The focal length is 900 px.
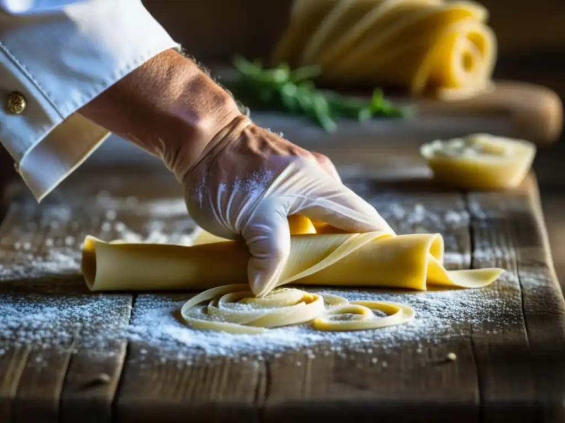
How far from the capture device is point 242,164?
152 centimetres

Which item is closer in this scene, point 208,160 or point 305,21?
point 208,160

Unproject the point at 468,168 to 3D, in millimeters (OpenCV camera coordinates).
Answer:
(462, -106, 2252)

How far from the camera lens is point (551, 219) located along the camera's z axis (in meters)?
2.97

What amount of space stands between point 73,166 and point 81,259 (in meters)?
0.18

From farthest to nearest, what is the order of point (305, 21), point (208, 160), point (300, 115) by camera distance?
point (305, 21) → point (300, 115) → point (208, 160)

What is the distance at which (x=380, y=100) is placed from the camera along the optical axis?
292 cm

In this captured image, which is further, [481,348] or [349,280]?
[349,280]

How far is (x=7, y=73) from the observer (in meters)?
1.47

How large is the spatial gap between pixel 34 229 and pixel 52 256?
210mm

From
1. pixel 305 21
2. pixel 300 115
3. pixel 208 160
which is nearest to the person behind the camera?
pixel 208 160

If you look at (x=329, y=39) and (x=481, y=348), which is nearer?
(x=481, y=348)

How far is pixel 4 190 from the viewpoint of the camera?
2.90m

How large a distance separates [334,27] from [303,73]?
0.21 meters

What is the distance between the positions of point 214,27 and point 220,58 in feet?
0.48

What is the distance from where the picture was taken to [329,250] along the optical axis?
1542 mm

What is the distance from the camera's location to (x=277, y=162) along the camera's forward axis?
152 centimetres

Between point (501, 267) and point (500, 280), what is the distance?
0.28ft

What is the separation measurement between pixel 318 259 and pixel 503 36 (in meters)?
2.86

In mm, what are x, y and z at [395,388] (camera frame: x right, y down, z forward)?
(147, 231, 1182)

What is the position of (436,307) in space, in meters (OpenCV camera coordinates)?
(0.25, 0.16, 1.47)

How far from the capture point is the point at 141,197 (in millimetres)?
2336

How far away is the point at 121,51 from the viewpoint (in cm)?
148
